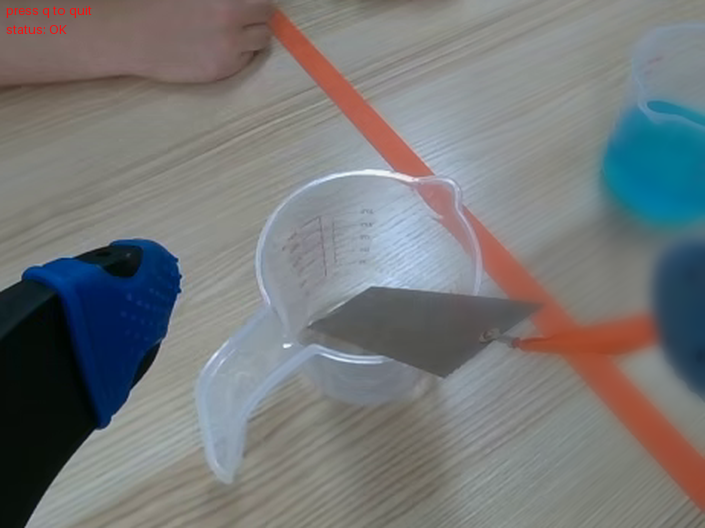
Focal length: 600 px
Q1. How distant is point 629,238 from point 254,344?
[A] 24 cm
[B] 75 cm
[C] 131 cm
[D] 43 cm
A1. A

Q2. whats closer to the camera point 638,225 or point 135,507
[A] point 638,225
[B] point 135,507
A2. B

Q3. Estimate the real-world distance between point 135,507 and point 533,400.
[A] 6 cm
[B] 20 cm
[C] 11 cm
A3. B

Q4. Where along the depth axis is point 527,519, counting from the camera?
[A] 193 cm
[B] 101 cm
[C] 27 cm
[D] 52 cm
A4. C

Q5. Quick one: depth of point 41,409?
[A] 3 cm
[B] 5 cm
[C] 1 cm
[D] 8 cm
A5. D

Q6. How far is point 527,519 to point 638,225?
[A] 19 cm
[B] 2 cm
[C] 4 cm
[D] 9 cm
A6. A

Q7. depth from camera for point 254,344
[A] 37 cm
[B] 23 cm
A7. B

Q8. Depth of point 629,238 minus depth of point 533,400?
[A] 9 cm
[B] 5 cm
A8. B

